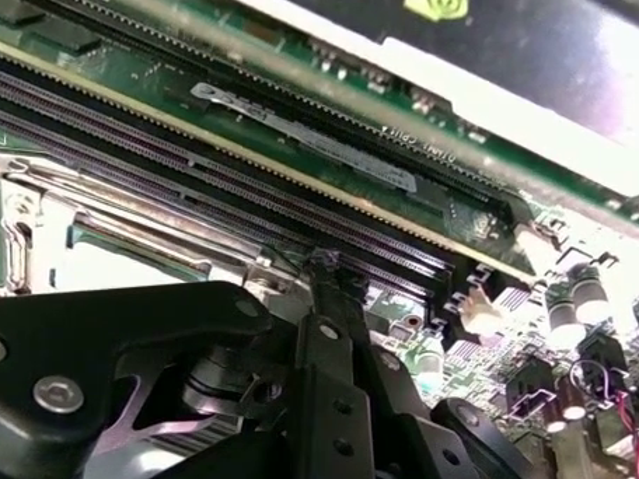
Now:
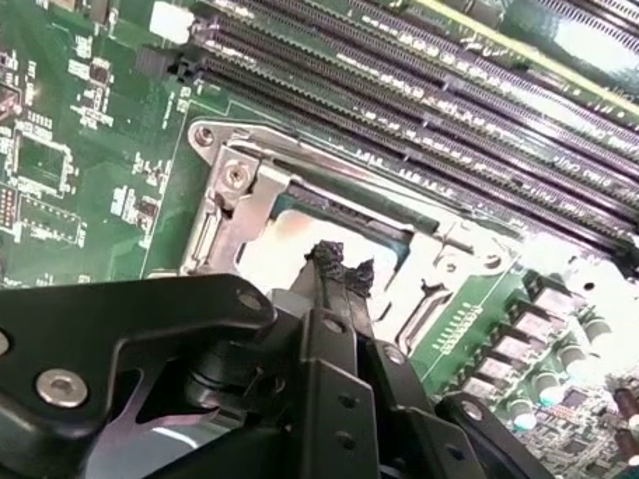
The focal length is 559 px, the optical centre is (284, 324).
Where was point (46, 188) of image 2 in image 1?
out of view
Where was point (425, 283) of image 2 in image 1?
hidden
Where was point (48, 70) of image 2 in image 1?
out of view
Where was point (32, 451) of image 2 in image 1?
on the gripper
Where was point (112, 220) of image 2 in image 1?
out of view
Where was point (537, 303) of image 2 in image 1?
hidden
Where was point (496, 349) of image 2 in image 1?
hidden
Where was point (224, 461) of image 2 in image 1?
on the gripper
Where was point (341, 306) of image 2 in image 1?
moved
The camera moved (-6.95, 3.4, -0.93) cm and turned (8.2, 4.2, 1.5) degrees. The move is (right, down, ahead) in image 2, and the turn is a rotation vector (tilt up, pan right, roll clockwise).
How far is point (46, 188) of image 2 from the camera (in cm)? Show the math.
Same point in image 1: out of view, so can't triangulate
Depth ≈ 17.6 cm
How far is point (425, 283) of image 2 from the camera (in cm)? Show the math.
Same point in image 1: hidden, so can't triangulate
Depth ≈ 17.5 cm
